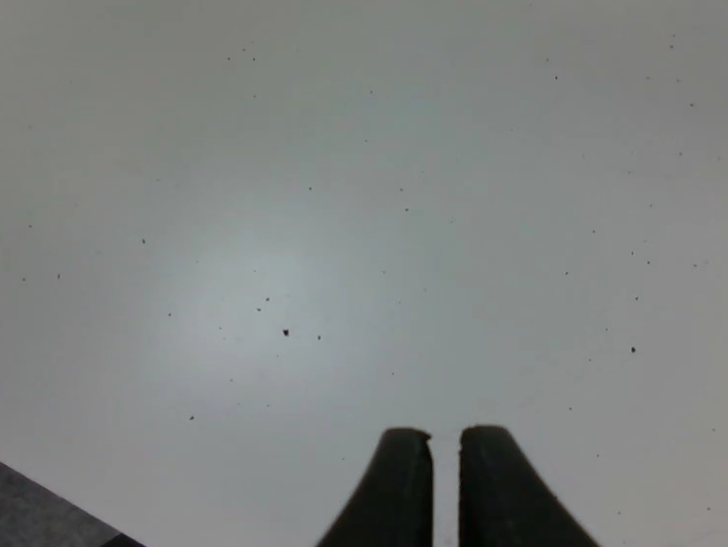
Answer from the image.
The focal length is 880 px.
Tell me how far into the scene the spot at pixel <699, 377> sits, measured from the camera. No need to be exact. 10 in.
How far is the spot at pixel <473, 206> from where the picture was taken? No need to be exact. 11 in.
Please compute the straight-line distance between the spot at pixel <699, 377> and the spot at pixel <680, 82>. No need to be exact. 4 in.
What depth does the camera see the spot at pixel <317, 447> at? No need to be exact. 12 in.
